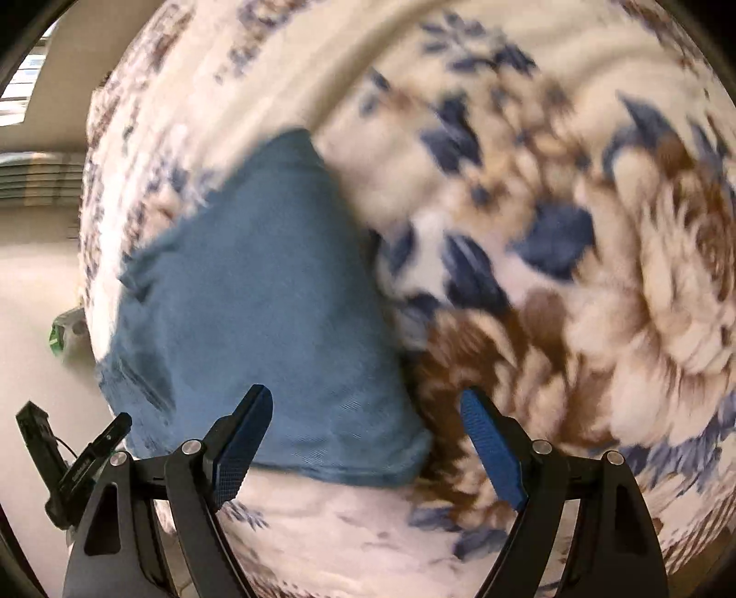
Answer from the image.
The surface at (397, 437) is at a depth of 14 cm.
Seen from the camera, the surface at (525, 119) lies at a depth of 11 cm.
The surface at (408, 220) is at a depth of 15 cm.
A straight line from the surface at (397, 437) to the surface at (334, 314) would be 7 cm long.
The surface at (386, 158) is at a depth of 15 cm.
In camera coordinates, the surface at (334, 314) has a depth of 14 cm.
